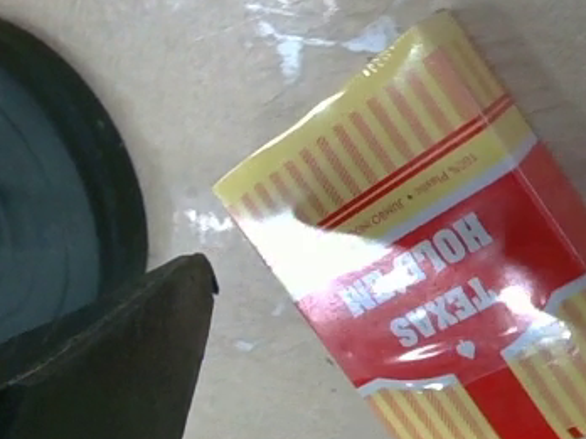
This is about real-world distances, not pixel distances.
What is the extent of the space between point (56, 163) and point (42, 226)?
0.021 meters

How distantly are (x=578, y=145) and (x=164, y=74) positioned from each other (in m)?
0.108

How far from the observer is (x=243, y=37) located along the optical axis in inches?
7.11

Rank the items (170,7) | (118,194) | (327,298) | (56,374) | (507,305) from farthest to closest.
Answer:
(118,194) → (170,7) → (327,298) → (507,305) → (56,374)

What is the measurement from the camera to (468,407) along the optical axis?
0.512 feet

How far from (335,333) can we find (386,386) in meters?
0.016

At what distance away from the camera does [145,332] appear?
0.119m

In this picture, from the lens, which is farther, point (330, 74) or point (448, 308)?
point (330, 74)

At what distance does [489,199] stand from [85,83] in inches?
4.88

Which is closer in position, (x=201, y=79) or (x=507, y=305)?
(x=507, y=305)

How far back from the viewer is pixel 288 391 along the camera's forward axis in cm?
21.6

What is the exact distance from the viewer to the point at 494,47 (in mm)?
149

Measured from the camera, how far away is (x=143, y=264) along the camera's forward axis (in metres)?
0.224

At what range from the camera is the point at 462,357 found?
0.152m

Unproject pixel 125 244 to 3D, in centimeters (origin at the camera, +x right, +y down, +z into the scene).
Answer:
(-4.5, 0.7, 21.5)

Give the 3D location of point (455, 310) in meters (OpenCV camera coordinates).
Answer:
(0.034, 0.019, 0.149)

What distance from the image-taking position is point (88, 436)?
4.01 inches

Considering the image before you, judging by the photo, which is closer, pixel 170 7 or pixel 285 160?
pixel 285 160

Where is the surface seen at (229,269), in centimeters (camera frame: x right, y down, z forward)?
(-1.6, 1.4, 21.0)

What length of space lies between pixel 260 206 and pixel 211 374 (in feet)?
0.271

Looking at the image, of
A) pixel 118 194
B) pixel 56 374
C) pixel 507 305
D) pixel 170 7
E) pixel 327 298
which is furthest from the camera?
pixel 118 194

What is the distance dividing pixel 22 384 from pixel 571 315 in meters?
0.097

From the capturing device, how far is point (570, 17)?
0.139 m
